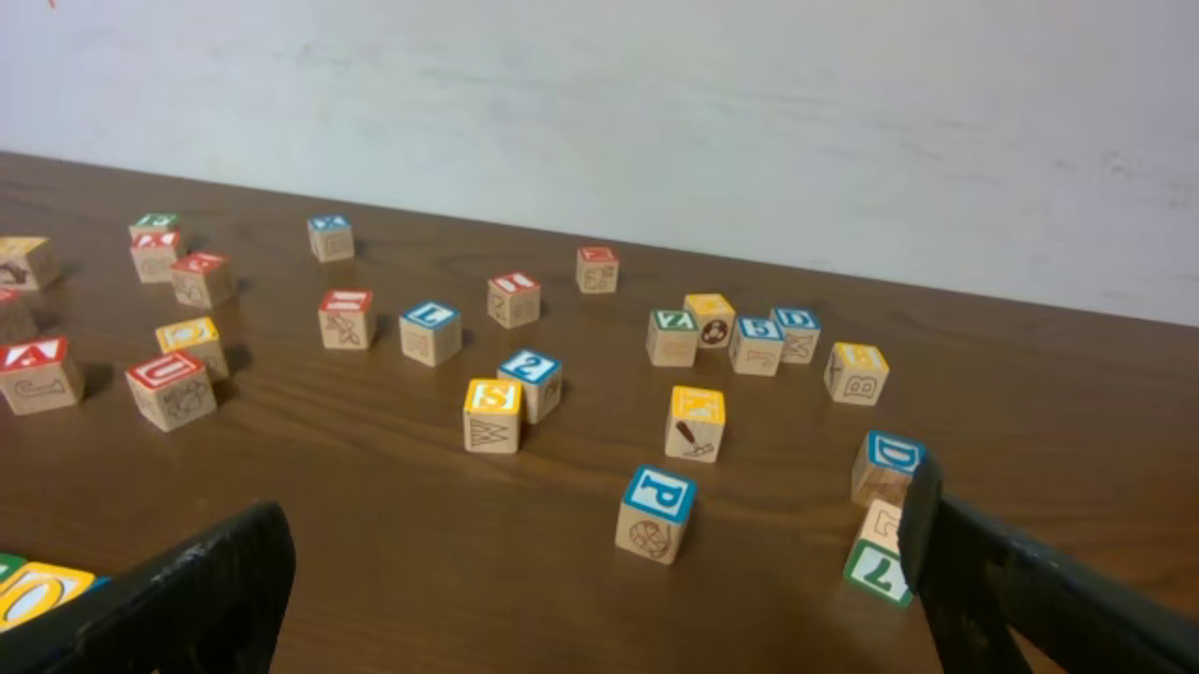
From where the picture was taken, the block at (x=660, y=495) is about 29.2 cm away.
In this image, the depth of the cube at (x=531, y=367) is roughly 37.0 cm.
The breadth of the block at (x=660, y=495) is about 3.1 cm.
